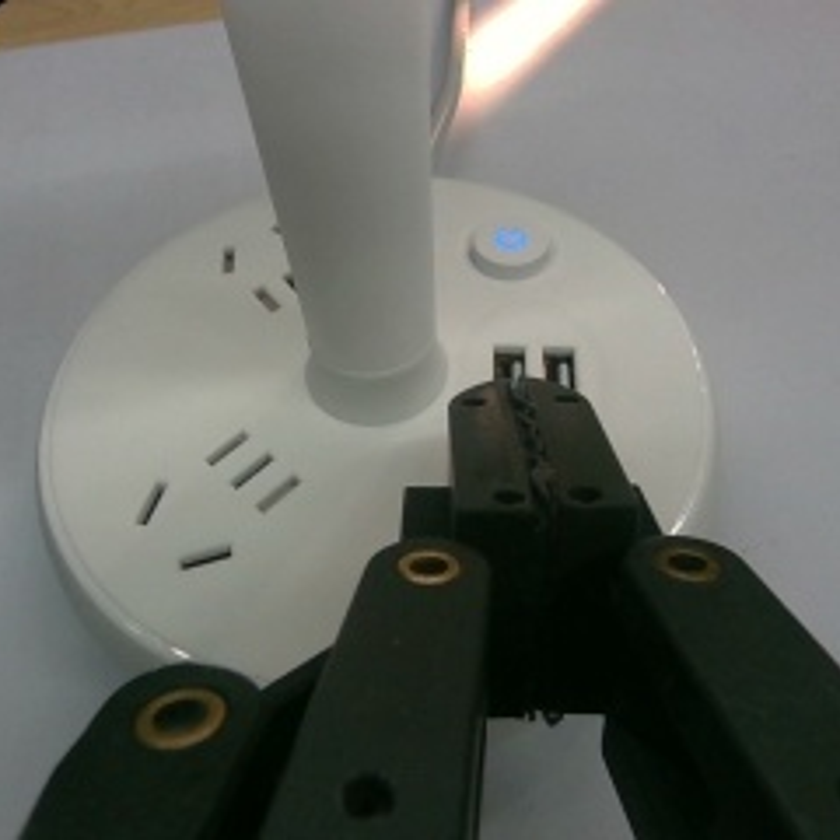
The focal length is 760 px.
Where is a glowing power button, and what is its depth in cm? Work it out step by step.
Location: (509, 250)
Opposite edges: (470, 250), (551, 250)
Apparent span = 551 − 470 = 81 px
Physical span ≈ 1.6 cm
Depth = focal length × physical span ÷ apparent span = 760 × 1.6 ÷ 81 = 15.0 cm
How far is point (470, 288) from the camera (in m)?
0.145
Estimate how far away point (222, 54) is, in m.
0.257
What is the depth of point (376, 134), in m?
0.088
